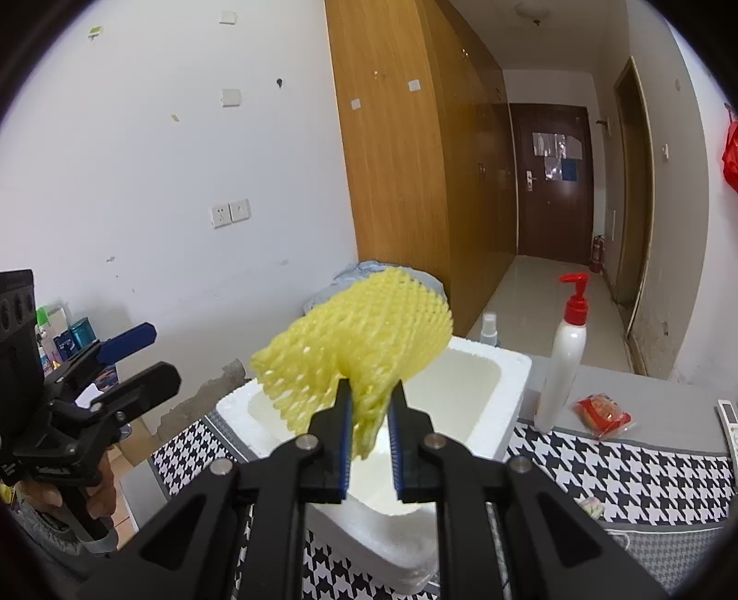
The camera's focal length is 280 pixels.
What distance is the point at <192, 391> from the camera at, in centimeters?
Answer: Estimated at 99.7 centimeters.
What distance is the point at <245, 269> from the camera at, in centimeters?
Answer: Estimated at 112.7 centimeters.
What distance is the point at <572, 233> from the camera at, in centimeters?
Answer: Estimated at 279.4 centimeters.
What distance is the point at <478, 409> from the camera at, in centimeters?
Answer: Estimated at 21.8 centimeters.
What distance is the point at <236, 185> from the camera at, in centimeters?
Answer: Estimated at 99.7 centimeters.
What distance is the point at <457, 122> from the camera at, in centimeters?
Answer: Estimated at 124.9 centimeters.
